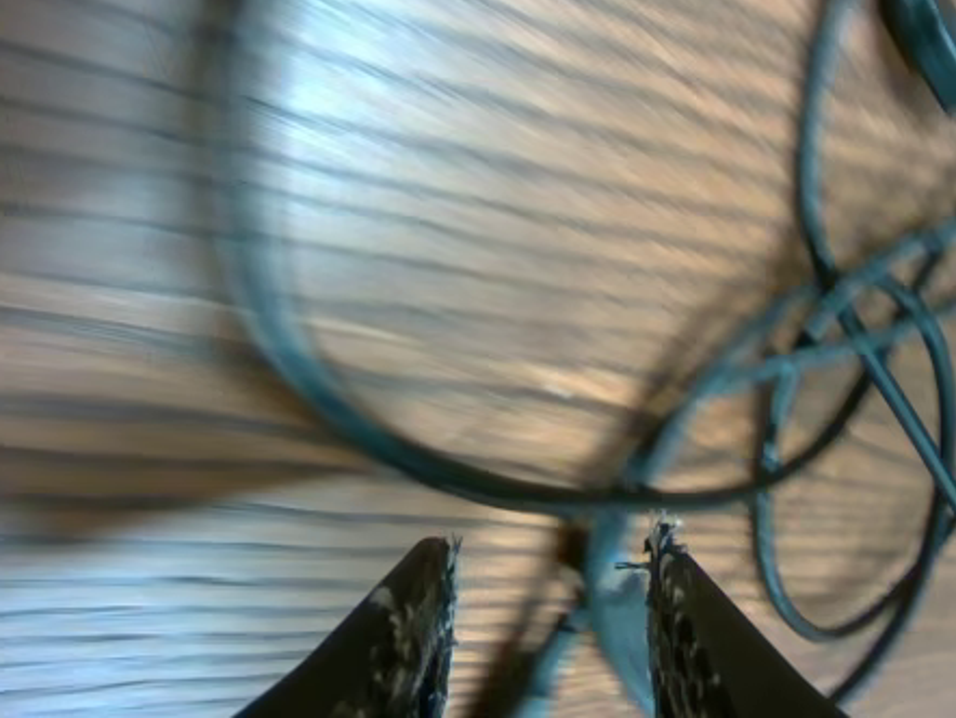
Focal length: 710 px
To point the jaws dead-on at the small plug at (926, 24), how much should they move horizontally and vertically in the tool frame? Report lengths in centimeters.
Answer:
right 7.8; up 6.5
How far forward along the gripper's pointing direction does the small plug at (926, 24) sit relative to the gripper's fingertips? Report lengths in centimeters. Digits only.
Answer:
8.9
